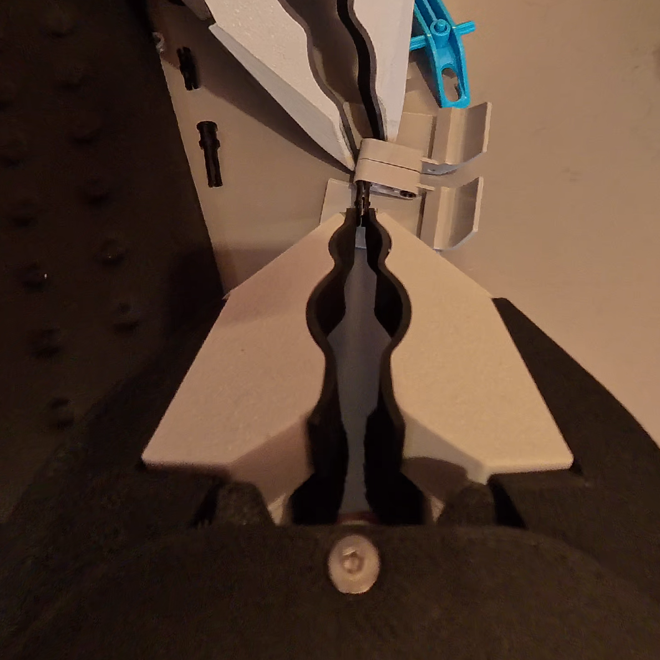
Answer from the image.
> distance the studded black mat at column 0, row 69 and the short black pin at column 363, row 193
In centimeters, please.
13.2 cm
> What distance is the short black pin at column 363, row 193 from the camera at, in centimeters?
14.9 cm
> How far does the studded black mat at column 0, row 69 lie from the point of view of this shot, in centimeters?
14.9 cm
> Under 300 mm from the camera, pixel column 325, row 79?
yes
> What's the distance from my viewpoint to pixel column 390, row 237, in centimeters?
11.2 cm
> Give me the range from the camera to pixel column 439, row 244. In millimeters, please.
146 mm
